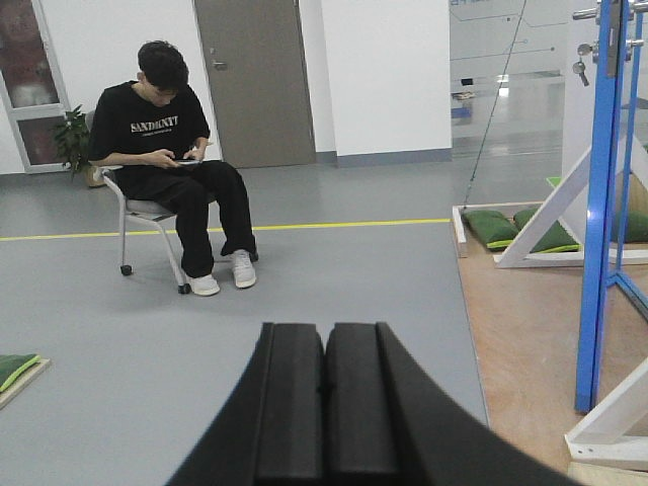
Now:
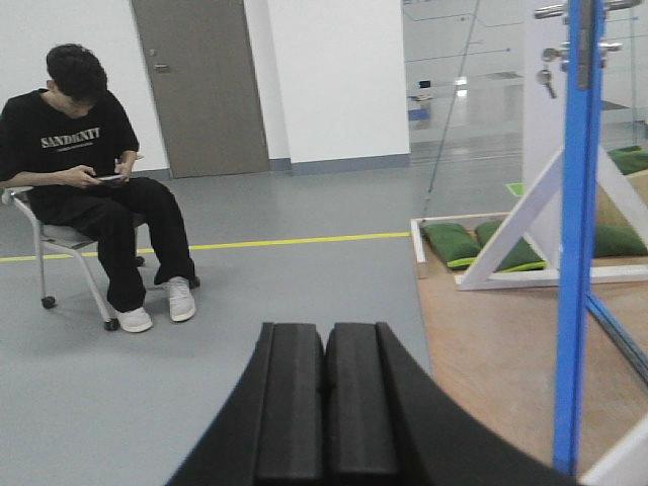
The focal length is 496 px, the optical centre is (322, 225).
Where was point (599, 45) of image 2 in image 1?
[625, 41]
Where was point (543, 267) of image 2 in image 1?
[577, 249]
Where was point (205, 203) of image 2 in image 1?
[257, 190]
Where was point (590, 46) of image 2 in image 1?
[618, 42]
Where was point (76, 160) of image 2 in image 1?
[158, 144]
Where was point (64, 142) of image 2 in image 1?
[148, 128]
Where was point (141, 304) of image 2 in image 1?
[210, 271]
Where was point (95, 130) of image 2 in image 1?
[174, 118]
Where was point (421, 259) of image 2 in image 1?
[462, 240]
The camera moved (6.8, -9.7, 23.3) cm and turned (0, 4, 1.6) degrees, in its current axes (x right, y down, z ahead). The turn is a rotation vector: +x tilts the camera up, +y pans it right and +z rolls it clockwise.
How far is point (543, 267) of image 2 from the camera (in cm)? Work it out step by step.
Match in image 1: (577, 249)
Lens distortion: small
Without the rotation = (577, 249) rotated by (0, -4, -1.6) degrees = (535, 242)
Shift in y = 242 - 267 = -25 px
Pixels from centre = 242 - 225 = 17 px
Depth = (focal length × move down - pixels from centre × move ahead) / shift = (496 × (-9.7) - 17 × 23.3) / (-25) = (-4811.2 - 396.1) / (-25) = -5207.3 / (-25) = 208.3 cm
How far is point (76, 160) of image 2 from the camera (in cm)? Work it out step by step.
Match in image 1: (158, 144)
Lens distortion: small
Without the rotation = (158, 144) rotated by (0, -4, -1.6) degrees = (116, 147)
Shift in x = 116 - 76 = 40 px
Pixels from centre = 116 - 322 = -206 px
Depth = (focal length × move right - pixels from centre × move ahead) / shift = (496 × 6.8 - (-206) × 23.3) / 40 = (3372.8 - (-4799.8)) / 40 = 8172.6 / 40 = 204.3 cm
